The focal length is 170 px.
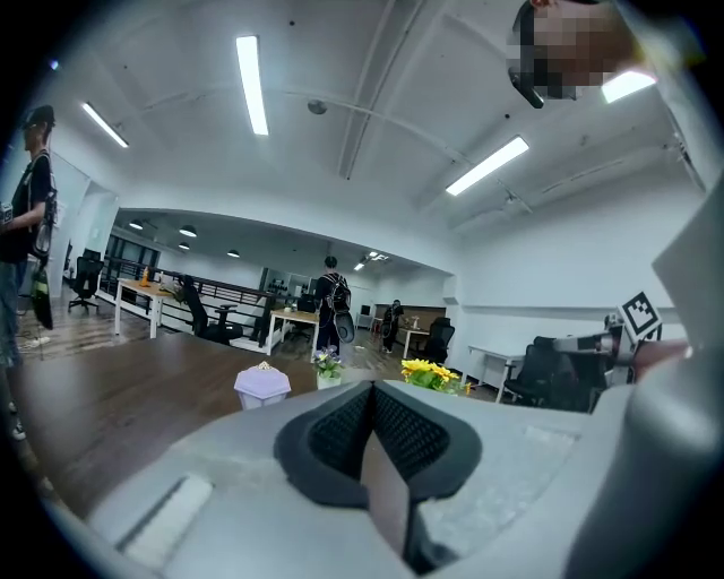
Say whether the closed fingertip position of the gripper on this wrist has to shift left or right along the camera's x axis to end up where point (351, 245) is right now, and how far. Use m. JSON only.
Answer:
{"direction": "left", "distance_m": 0.279}

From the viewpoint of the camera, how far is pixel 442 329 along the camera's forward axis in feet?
9.229

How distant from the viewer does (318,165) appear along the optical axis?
103.68 inches

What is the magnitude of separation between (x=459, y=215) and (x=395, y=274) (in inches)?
118.91

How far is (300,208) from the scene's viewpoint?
8.507 feet

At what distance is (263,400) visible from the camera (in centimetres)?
17.0

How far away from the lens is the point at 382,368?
304.0 cm

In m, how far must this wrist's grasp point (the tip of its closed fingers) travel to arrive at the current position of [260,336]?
2.917

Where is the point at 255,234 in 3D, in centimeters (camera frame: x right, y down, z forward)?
(-328.7, -175.7, 435.5)

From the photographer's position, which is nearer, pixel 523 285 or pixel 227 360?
pixel 227 360

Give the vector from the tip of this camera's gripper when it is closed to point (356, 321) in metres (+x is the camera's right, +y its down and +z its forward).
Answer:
(-0.305, 0.810, 5.105)

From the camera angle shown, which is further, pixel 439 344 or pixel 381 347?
pixel 381 347

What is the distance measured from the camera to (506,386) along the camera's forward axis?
1.527 metres

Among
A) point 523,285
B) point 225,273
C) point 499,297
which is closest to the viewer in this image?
point 523,285

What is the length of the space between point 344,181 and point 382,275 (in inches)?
150.38

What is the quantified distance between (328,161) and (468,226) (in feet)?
9.719

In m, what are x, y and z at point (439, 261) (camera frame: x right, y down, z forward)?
(1.459, -0.646, 3.221)

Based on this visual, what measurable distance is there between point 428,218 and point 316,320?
9.495 ft

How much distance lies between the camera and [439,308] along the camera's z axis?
13.154ft

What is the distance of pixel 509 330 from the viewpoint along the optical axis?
227.7cm

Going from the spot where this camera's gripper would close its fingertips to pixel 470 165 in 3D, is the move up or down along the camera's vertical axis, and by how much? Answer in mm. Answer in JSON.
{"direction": "up", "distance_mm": 1729}

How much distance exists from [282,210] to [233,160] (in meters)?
1.546

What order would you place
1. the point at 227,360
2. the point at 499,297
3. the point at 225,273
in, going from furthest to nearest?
the point at 225,273
the point at 499,297
the point at 227,360

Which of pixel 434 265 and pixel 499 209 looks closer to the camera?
pixel 499 209

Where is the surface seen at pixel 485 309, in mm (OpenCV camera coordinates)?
(2211, 284, 2777)

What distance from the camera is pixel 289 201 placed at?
2.539 m

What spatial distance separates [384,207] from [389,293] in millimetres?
3219
